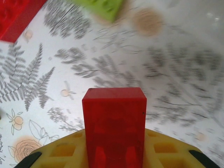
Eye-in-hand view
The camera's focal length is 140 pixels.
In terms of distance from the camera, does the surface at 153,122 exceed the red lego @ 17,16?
Yes.

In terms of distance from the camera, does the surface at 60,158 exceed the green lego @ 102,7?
No.

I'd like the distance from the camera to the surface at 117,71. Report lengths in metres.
0.147 metres.

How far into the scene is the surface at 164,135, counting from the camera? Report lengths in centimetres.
7.8 centimetres.

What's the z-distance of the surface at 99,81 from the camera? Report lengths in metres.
0.150 metres.

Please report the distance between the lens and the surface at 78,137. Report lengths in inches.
3.0 inches.

